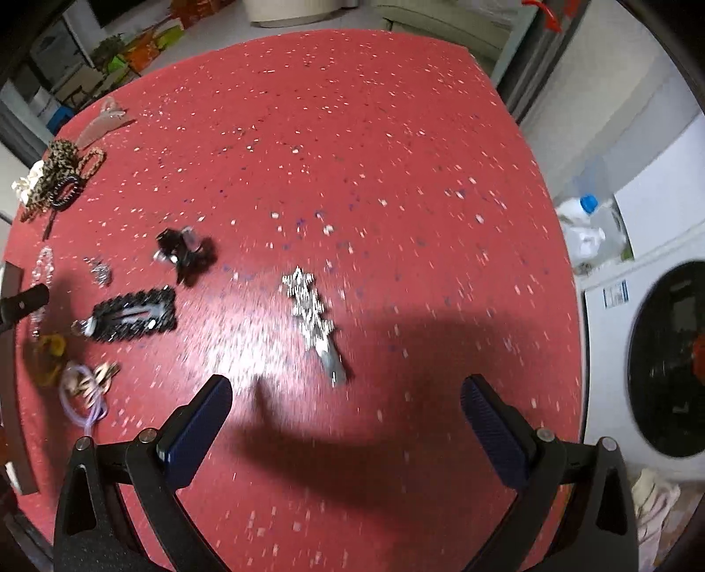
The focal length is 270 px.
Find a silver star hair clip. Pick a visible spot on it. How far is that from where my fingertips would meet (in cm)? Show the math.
Where the fingertips would meet: pixel (347, 375), depth ≈ 12.9 cm
Silver star hair clip: pixel (314, 326), depth ≈ 13.1 cm
Forward = object depth - fingertip depth = 13.1 - 12.9 = 0.2 cm
Right of the fingertips ≈ -1.6 cm
Down from the fingertips ≈ -2.4 cm
Straight-line distance = √(forward² + right² + down²) = √(0.2² + (-1.6)² + (-2.4)²) = 2.9 cm
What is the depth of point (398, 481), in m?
0.12
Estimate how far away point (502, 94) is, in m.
0.53
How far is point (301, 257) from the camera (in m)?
0.15
